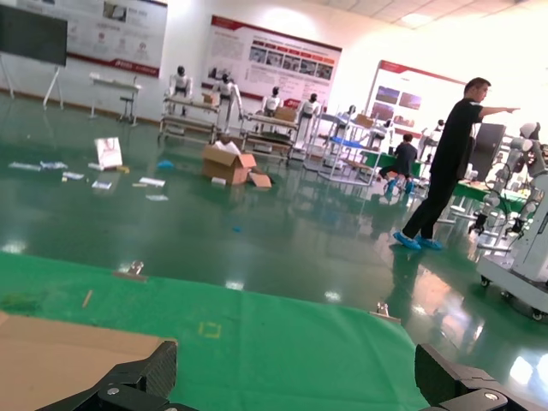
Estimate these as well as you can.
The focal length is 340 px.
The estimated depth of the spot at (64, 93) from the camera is 269.5in.
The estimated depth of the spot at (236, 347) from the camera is 23.8in.
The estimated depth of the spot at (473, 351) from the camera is 87.6in.
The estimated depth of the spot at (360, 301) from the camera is 99.8in.
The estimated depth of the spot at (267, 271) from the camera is 103.9in.
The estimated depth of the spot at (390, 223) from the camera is 189.3in.
